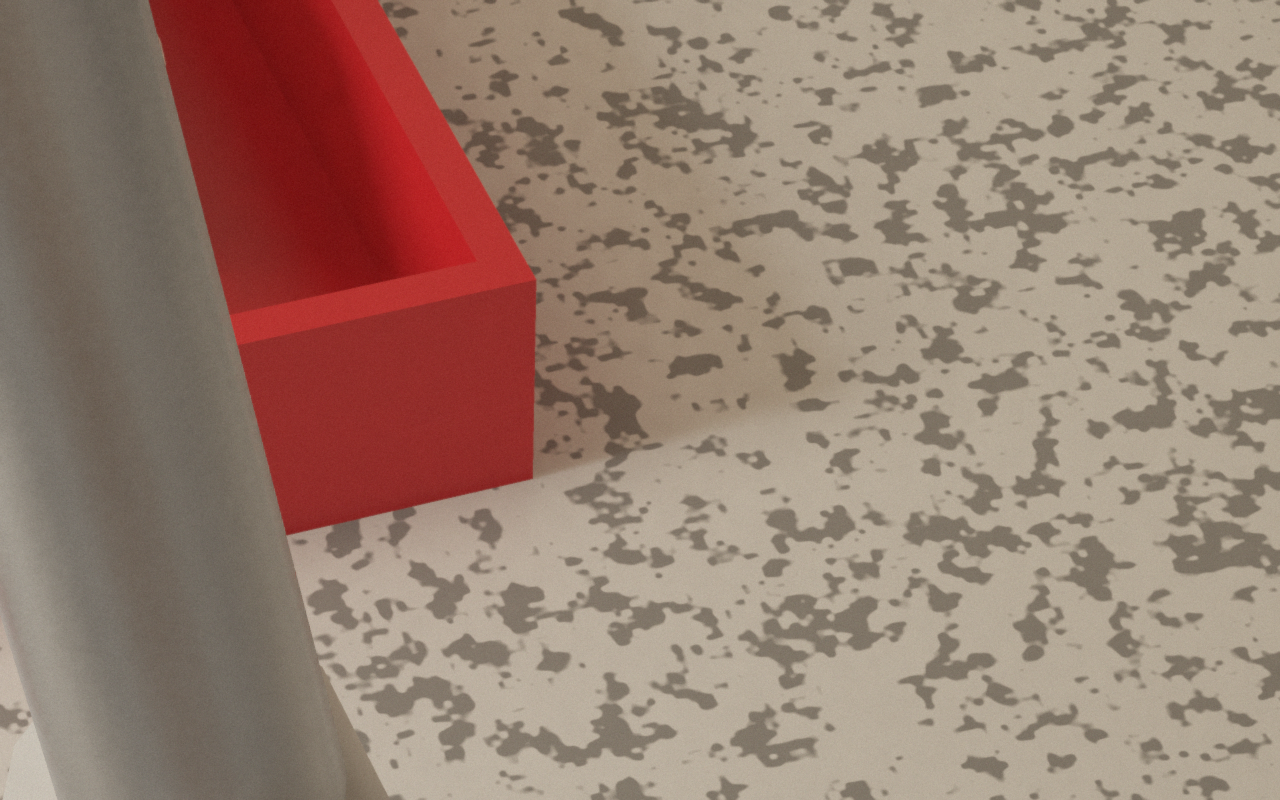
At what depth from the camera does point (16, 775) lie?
4.703ft

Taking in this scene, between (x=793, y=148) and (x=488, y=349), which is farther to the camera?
(x=793, y=148)

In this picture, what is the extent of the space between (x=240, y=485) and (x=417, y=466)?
37.8 centimetres

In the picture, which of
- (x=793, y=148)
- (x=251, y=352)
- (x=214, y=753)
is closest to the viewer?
(x=214, y=753)

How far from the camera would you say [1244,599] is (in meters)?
1.674

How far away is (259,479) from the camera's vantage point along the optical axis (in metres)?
1.318

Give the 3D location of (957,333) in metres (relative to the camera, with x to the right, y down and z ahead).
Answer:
(0.095, -0.020, 1.761)

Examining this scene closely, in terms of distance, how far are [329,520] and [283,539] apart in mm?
341

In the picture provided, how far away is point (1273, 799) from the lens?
1612 mm

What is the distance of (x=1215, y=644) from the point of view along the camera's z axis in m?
1.659

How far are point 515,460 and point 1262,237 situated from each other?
257 mm

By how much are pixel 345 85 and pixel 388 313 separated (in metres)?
0.136

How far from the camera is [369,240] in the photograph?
5.816ft

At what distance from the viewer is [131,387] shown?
49.79 inches

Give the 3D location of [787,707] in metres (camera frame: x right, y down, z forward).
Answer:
(0.041, 0.086, 1.635)

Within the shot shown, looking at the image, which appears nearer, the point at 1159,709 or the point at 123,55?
the point at 123,55

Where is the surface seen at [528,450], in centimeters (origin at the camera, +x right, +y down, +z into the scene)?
(-3.2, 1.5, 169.8)

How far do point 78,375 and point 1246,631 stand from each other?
0.505 meters

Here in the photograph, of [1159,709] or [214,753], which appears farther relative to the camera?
[1159,709]

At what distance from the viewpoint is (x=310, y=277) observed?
5.801 feet

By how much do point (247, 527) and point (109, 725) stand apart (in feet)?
0.195

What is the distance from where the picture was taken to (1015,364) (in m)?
1.750

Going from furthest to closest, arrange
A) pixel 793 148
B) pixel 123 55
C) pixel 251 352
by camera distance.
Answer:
1. pixel 793 148
2. pixel 251 352
3. pixel 123 55
